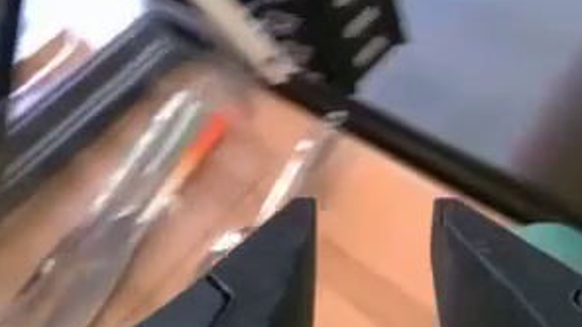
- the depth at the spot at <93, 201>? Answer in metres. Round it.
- 0.50 m
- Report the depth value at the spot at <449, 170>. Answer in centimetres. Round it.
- 41 cm
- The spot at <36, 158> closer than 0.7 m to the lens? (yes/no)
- yes
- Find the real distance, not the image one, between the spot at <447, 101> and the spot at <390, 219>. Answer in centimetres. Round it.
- 116 cm
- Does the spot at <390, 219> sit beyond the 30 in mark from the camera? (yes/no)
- no
